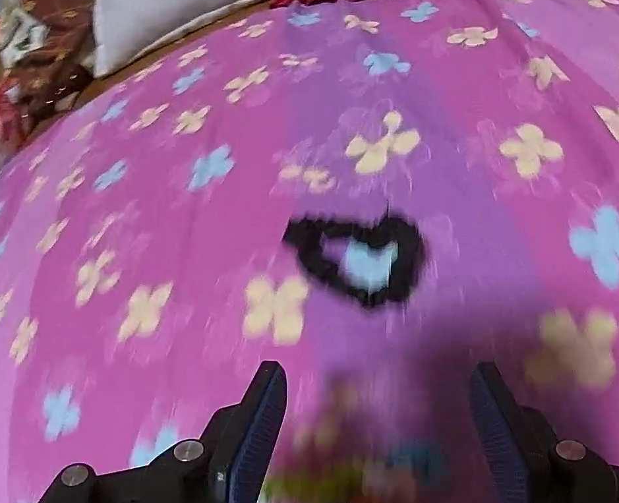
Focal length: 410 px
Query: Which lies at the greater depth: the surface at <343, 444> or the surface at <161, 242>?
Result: The surface at <161, 242>.
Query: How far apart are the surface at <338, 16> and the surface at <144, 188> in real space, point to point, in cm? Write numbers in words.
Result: Twenty-five centimetres.
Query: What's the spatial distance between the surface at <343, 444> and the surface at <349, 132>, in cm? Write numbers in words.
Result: Nineteen centimetres.
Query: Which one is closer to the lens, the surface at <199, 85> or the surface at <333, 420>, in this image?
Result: The surface at <333, 420>.
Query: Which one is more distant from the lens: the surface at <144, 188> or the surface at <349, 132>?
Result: The surface at <144, 188>.
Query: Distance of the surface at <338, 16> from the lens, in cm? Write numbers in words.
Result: Thirty-seven centimetres.
